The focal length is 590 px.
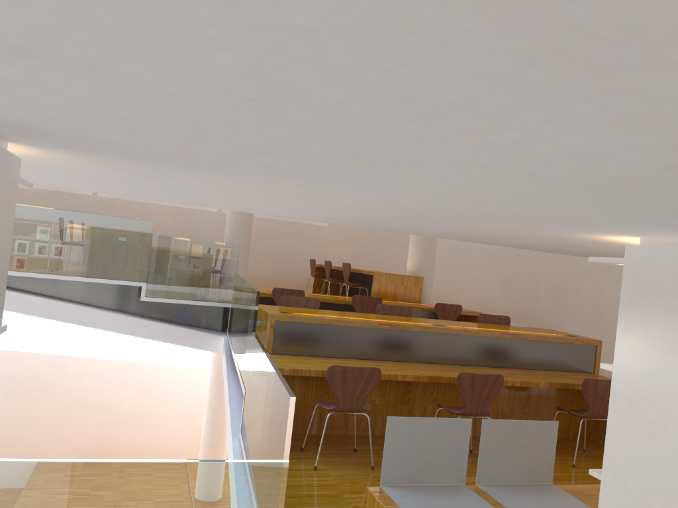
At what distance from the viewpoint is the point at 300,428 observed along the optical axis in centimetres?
461

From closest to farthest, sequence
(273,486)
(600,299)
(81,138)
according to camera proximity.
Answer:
(81,138)
(273,486)
(600,299)

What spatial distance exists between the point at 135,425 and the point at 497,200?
35.5 feet

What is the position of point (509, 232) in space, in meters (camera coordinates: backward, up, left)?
(-2.11, 0.08, -0.61)

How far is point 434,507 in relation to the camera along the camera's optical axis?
2605 millimetres

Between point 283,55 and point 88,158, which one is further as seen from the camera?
point 88,158

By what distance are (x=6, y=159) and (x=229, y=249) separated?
6458 millimetres

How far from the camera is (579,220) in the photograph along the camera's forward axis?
4.94 feet

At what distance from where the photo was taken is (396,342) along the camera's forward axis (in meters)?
4.90

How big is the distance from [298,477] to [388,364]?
4.27 ft

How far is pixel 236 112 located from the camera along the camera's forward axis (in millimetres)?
743

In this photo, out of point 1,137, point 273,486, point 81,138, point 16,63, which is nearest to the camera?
point 16,63

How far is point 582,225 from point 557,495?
1.89 metres

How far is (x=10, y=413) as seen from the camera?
33.2 ft

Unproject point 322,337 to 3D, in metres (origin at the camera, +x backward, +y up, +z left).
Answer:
(-4.70, -0.66, 0.14)

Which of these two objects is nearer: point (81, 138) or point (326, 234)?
point (81, 138)

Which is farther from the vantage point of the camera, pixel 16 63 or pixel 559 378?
pixel 559 378

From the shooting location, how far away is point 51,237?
22.3 ft

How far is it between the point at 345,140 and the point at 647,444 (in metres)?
1.34

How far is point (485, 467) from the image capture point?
9.71ft

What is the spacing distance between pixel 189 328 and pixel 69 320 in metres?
1.39

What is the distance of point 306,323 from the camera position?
4.65 m

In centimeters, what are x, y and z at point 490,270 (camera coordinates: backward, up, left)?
(-1004, -29, -259)
